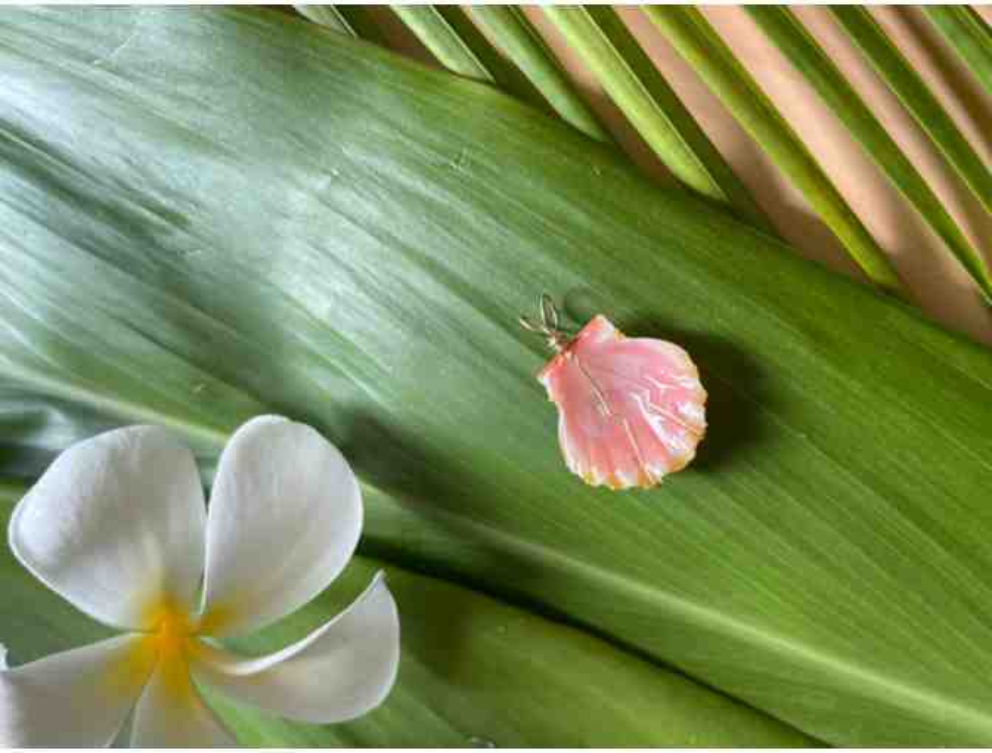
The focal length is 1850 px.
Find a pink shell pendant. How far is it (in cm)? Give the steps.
Pixel: (620, 402)
Opposite edges: (541, 301), (679, 470)
Span in pixels = sqrt((679 - 541)^2 + (470 - 301)^2) = 218 px
True span ≈ 3.5 cm
Distance = focal length * true span / span in pixels = 1850 * 3.5 / 218 = 29.7 cm
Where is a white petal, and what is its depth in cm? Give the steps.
Pixel: (276, 524)
Opposite edges: (241, 631), (309, 427)
Span in pixels = sqrt((309 - 241)^2 + (631 - 427)^2) = 215 px
True span ≈ 3.4 cm
Distance = focal length * true span / span in pixels = 1850 * 3.4 / 215 = 29.3 cm
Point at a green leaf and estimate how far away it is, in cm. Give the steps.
Pixel: (771, 133)
Opposite edges: (665, 6), (904, 293)
Span in pixels = sqrt((904 - 665)^2 + (293 - 6)^2) = 373 px
True span ≈ 6.3 cm
Distance = focal length * true span / span in pixels = 1850 * 6.3 / 373 = 31.2 cm
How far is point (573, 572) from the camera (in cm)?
30.8
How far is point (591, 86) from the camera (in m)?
0.323
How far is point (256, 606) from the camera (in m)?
0.298
